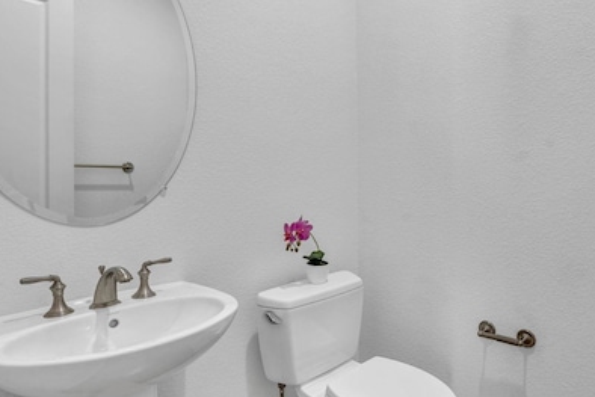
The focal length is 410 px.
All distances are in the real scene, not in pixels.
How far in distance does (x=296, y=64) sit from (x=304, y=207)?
1.86 ft

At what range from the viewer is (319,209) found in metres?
1.70

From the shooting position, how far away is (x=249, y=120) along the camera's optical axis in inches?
58.6

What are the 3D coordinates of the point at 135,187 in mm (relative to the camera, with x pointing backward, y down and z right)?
(-1267, -33, -453)

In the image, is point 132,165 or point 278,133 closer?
point 132,165

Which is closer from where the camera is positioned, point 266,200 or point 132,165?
point 132,165

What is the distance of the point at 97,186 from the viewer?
1.21 metres

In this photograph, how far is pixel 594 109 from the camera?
110 cm

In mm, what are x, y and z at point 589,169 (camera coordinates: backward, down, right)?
(-1118, -88, 895)

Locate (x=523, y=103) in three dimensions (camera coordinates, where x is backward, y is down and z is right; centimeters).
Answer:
(-126, -32, 76)

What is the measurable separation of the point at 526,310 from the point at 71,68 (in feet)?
5.06

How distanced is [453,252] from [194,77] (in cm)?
109

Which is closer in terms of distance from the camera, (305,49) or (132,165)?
(132,165)

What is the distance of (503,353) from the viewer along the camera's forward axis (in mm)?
1350

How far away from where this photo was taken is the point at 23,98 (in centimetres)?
113

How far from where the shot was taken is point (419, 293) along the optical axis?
5.29 ft

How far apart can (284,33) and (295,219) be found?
717mm

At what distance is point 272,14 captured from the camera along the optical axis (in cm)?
154

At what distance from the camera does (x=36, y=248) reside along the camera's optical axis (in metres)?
1.12

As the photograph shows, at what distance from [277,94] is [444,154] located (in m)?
0.68

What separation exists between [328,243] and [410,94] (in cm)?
71
